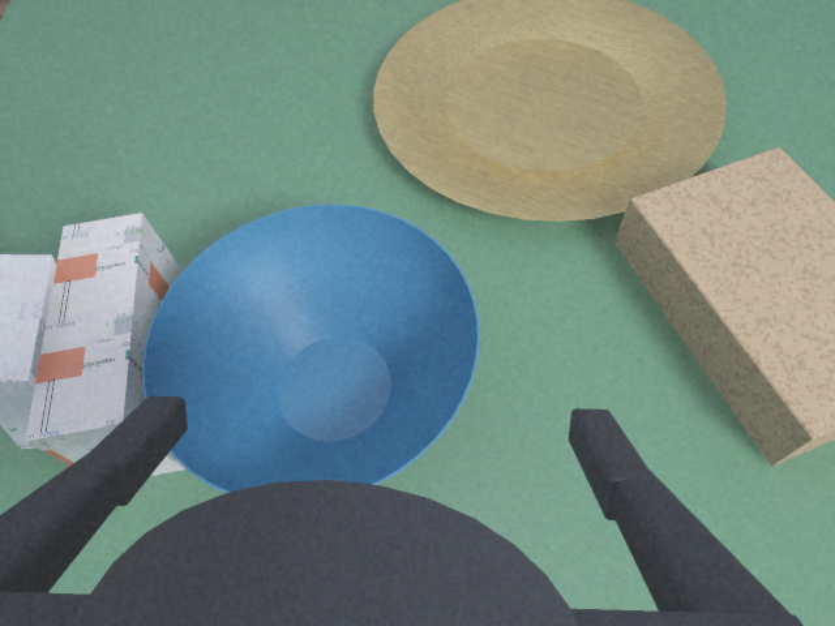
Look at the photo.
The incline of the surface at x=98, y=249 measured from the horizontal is 0°.
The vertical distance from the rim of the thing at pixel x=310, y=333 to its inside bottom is 6 cm.
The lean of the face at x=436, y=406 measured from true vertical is 36°.
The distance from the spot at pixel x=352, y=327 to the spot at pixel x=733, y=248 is 20 cm.
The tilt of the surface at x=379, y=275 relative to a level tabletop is 51°.
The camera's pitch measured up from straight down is 31°.
